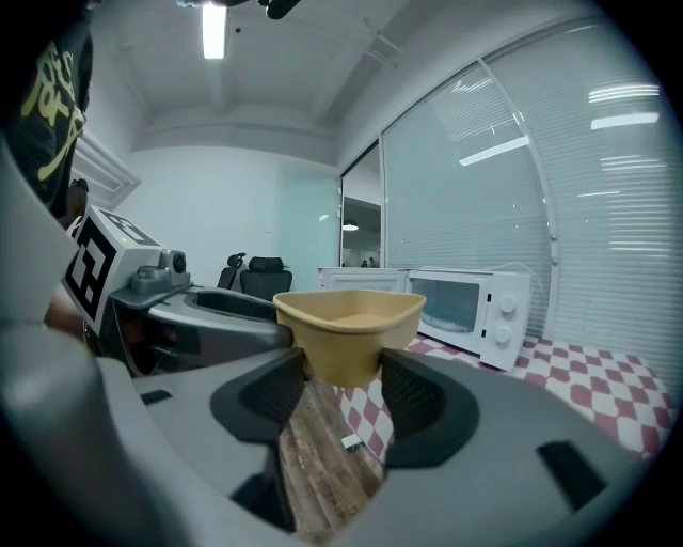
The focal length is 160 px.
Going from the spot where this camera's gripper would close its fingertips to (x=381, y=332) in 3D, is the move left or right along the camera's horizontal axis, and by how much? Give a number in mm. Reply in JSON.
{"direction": "right", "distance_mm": 34}

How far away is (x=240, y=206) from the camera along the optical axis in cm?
169.1

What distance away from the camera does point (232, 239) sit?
64.77 inches

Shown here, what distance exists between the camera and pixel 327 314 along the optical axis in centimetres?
20.0

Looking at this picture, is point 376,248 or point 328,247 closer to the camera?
point 376,248

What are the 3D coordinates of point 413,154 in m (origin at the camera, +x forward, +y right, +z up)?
(1.048, 0.561, 0.910)

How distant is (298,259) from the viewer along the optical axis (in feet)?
6.439

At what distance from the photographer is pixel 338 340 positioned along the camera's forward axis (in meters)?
0.100

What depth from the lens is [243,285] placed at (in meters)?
1.447

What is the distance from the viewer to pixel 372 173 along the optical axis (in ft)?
5.947

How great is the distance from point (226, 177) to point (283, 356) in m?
2.419

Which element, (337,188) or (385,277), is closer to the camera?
(385,277)

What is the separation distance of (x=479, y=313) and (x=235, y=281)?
1.910 metres

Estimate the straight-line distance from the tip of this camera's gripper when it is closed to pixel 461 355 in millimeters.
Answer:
523

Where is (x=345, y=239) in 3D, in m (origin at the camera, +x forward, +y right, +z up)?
(2.220, 0.041, 0.418)

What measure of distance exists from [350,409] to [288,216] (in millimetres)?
2011

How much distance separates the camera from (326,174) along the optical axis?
7.203 feet

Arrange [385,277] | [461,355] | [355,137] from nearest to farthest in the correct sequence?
[461,355], [385,277], [355,137]

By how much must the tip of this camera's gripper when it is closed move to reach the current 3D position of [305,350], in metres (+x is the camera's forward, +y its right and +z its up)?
(0.002, -0.020, -0.006)

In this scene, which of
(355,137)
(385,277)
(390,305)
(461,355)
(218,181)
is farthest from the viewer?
(355,137)

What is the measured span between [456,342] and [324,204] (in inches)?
84.93

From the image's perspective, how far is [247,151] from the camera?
1725 millimetres

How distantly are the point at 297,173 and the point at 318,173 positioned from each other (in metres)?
0.320

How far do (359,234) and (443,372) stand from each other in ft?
7.112

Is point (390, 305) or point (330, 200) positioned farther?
point (330, 200)

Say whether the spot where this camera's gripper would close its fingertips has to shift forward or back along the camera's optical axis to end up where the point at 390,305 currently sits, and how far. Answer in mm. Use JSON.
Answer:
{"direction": "forward", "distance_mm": 93}

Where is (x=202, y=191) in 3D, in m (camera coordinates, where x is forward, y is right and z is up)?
(1.490, -1.723, 0.959)
